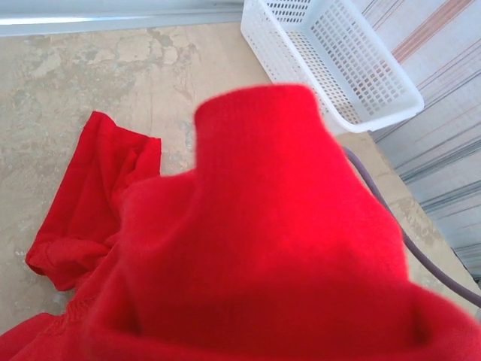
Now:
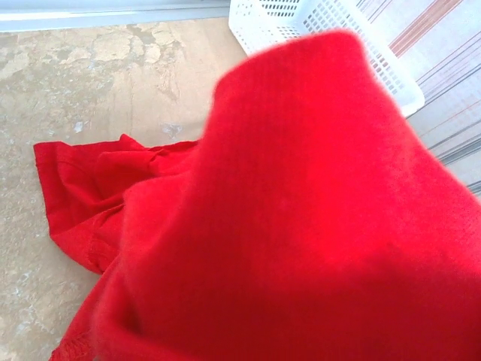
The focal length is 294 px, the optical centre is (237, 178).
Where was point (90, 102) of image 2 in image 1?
[114, 100]
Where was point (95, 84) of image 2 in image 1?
[119, 83]
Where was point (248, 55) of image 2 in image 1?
[258, 58]
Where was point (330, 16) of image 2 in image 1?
[336, 22]
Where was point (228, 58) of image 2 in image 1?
[239, 61]
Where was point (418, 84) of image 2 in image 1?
[419, 89]
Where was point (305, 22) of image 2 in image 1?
[312, 27]
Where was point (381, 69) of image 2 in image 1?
[384, 74]
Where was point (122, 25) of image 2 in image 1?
[142, 28]
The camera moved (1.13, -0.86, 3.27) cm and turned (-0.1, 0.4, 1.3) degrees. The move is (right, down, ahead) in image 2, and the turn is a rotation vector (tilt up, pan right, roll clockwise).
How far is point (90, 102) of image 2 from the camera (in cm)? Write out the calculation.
Match in image 1: (114, 100)
Lens distortion: small
Corrected for the turn = (114, 100) rotated by (0.1, -0.4, -1.3) degrees = (110, 102)
Shift in x = 110 − 90 = 20 px
Pixels from centre = 110 − 237 = -127 px
Depth = (focal length × move right − pixels from centre × move ahead) ÷ shift = (294 × 1.13 − (-127) × 3.27) ÷ 20 = (332.22 − (-415.29)) ÷ 20 = 747.51 ÷ 20 = 37.4 cm
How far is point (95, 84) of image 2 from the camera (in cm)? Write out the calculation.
Match in image 1: (119, 83)
Lens distortion: small
Corrected for the turn = (119, 83) rotated by (0.1, -0.4, -1.3) degrees = (114, 85)
Shift in x = 114 − 95 = 19 px
Pixels from centre = 114 − 237 = -123 px
Depth = (focal length × move right − pixels from centre × move ahead) ÷ shift = (294 × 1.13 − (-123) × 3.27) ÷ 19 = (332.22 − (-402.21)) ÷ 19 = 734.43 ÷ 19 = 38.7 cm
